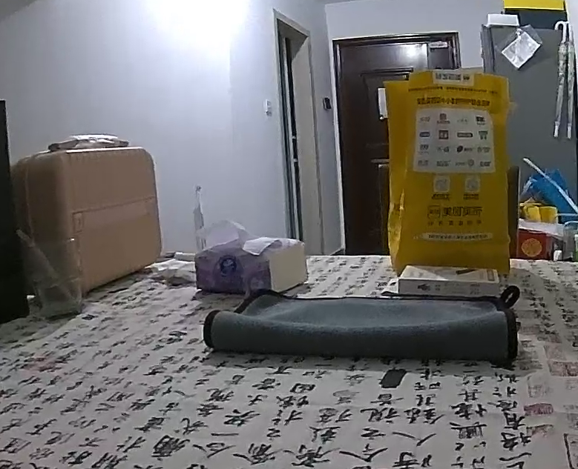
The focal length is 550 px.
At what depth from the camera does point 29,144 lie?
3699 millimetres

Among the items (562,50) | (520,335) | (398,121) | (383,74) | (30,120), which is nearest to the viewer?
(520,335)

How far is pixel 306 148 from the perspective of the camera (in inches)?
186.64

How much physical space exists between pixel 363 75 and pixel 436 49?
29.28 inches

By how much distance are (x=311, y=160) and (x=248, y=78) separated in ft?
4.564

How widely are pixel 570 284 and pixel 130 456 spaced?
0.662 metres

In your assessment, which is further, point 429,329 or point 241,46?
point 241,46

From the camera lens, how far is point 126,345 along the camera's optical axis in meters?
0.570

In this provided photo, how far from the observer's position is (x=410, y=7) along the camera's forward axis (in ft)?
15.890

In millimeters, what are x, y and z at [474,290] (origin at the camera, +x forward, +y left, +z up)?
(678, -237, -67)

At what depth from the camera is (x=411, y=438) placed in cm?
33.2

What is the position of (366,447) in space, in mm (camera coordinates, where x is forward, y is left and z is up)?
(324, -49, -132)

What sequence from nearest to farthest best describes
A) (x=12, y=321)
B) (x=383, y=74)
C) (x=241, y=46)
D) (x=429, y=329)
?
(x=429, y=329)
(x=12, y=321)
(x=241, y=46)
(x=383, y=74)

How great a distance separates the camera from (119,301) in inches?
31.18

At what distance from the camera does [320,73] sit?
4.961 m

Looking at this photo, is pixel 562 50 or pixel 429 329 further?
pixel 562 50

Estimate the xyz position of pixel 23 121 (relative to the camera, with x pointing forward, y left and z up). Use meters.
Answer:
(3.697, 1.931, 0.907)

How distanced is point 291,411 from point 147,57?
3380 millimetres

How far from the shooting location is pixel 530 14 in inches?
122.28

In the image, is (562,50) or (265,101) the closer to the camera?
(562,50)

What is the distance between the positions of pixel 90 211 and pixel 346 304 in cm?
46.4

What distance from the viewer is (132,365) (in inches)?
20.11

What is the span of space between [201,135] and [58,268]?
2658mm
